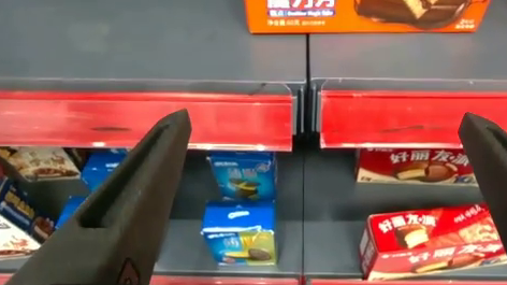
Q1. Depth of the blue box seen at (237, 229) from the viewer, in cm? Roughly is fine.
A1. It's 48 cm away.

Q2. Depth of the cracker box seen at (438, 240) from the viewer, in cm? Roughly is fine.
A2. It's 48 cm away.

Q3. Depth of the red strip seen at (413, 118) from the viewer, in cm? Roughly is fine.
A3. It's 24 cm away.

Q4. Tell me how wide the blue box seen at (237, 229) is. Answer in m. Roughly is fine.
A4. 0.10 m, roughly.

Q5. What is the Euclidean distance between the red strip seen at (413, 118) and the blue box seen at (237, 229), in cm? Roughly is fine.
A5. It's about 32 cm.

